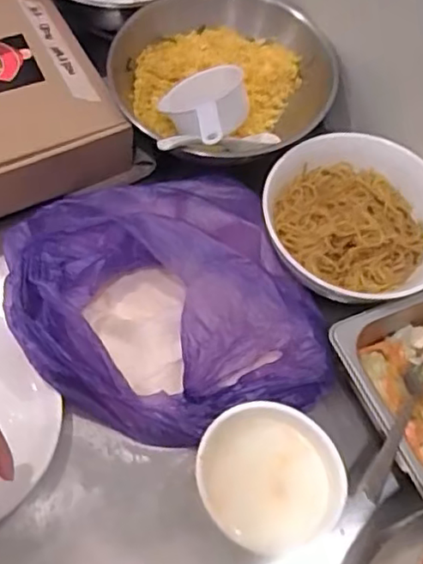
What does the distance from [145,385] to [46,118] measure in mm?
280

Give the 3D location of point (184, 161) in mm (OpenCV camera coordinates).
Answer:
(-30, -129, 652)

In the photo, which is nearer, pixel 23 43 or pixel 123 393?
pixel 123 393

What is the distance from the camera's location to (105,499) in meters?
0.524

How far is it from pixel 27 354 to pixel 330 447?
26.4 cm

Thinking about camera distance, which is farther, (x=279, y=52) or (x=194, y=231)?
(x=279, y=52)

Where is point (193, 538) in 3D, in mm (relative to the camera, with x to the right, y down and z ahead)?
(-17, 207, 503)

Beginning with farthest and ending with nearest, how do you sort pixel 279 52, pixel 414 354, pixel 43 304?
pixel 279 52, pixel 414 354, pixel 43 304

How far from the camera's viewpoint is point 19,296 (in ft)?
1.720

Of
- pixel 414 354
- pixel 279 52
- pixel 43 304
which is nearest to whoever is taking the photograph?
pixel 43 304

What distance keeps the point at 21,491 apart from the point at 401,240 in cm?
40.8

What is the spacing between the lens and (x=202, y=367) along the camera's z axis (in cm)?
53.7

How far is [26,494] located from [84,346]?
0.132 meters

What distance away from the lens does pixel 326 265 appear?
581mm

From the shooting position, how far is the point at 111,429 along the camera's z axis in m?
0.549

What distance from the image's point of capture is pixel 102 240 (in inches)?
22.18

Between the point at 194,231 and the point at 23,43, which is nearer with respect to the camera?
the point at 194,231

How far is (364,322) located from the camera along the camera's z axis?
55.0cm

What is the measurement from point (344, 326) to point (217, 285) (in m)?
0.112

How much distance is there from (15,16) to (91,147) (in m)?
0.192

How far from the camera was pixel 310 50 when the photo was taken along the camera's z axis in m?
0.661

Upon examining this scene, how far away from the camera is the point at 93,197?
60.3 cm

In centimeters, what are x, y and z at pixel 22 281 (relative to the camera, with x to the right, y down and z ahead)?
(-16.9, -0.1, 52.6)
